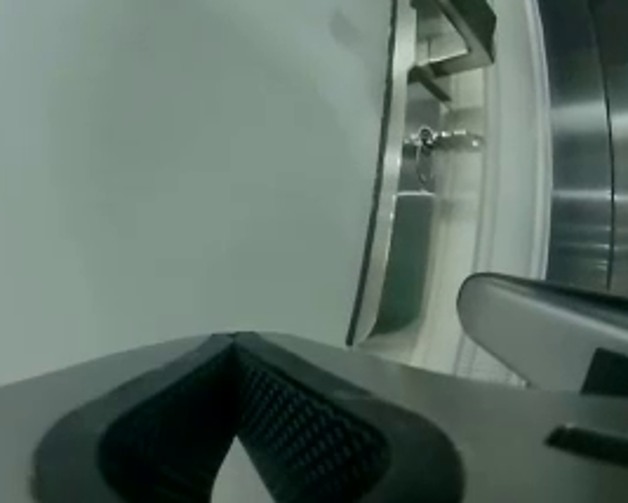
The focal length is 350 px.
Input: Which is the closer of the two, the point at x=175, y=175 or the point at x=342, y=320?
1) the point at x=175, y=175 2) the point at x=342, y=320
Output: 1) the point at x=175, y=175
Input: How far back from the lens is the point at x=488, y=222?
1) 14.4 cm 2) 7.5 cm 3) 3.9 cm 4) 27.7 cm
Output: 4) 27.7 cm
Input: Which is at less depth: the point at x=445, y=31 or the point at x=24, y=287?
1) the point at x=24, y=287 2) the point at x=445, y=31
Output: 1) the point at x=24, y=287
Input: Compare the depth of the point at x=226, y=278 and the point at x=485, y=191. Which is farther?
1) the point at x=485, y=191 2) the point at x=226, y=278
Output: 1) the point at x=485, y=191
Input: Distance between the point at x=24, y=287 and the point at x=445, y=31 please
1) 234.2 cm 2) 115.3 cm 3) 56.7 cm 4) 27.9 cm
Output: 4) 27.9 cm
